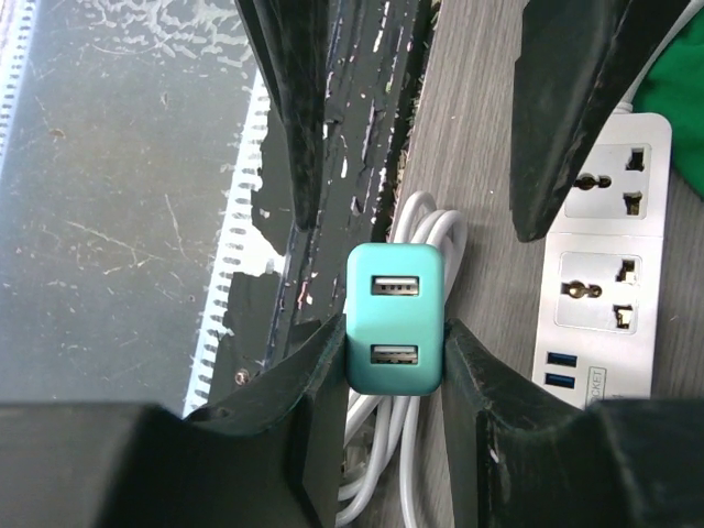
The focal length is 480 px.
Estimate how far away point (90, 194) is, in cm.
42.4
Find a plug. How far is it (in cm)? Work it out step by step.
Location: (394, 325)
Edge pixels: (394, 244), (394, 394)
Apparent span = 394 − 244 = 150 px
Actual span ≈ 3.9 cm
Depth = focal length × actual span / apparent span = 480 × 3.9 / 150 = 12.5 cm
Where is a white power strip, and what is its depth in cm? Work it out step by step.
Location: (602, 270)
Edge pixels: (544, 254), (660, 264)
Apparent span = √((660 − 544)² + (264 − 254)²) = 116 px
Actual span ≈ 4.8 cm
Depth = focal length × actual span / apparent span = 480 × 4.8 / 116 = 19.9 cm
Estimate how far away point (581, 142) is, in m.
0.120
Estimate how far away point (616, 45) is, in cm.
10.5
